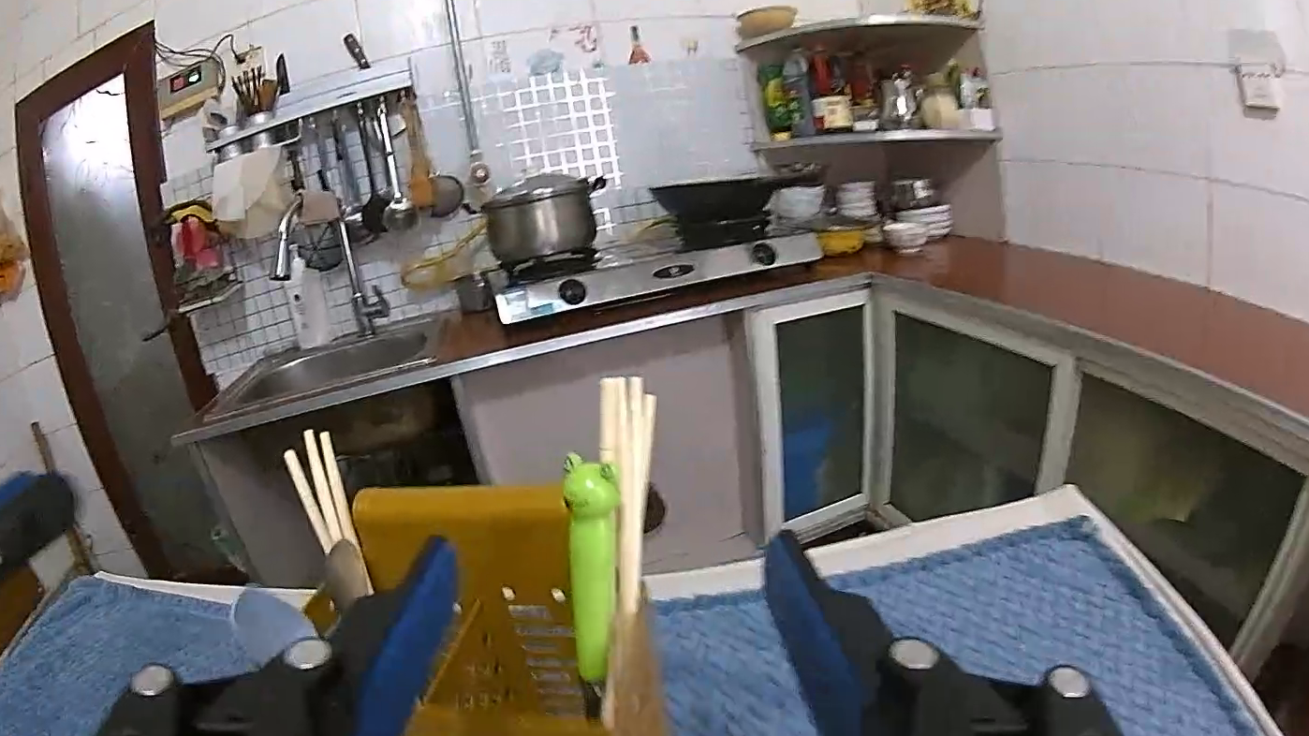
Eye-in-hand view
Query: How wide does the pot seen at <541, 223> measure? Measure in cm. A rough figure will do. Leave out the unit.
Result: 23
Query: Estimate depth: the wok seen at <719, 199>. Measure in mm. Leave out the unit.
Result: 1224
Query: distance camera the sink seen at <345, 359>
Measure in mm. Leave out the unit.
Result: 1203
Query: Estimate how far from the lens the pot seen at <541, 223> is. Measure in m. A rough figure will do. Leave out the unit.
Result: 1.16
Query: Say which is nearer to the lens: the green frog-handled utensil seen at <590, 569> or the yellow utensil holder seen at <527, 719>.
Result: yellow utensil holder
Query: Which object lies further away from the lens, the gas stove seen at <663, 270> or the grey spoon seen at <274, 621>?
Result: gas stove
